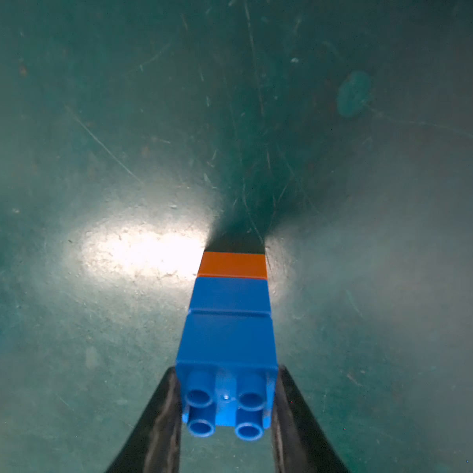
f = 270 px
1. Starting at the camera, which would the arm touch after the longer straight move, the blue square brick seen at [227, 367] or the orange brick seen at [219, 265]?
The orange brick
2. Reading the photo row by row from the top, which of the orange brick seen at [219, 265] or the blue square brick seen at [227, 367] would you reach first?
The orange brick
